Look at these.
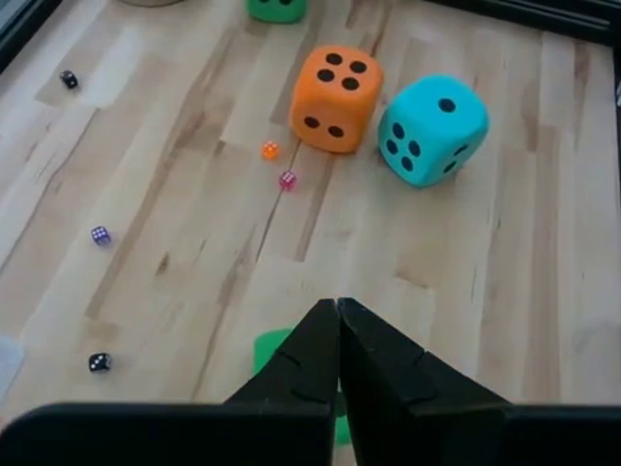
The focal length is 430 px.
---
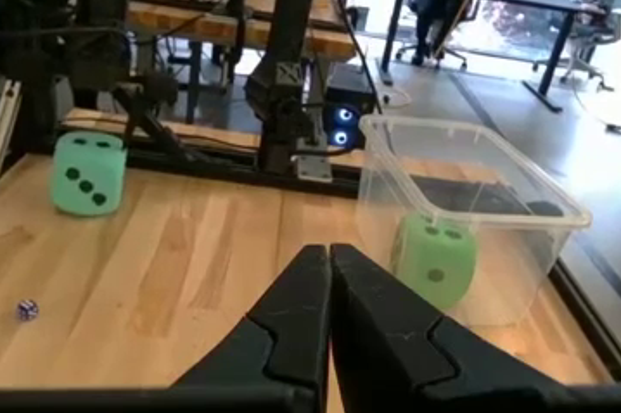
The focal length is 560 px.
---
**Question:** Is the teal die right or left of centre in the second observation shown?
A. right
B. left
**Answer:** B

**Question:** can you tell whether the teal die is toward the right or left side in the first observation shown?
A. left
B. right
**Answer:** B

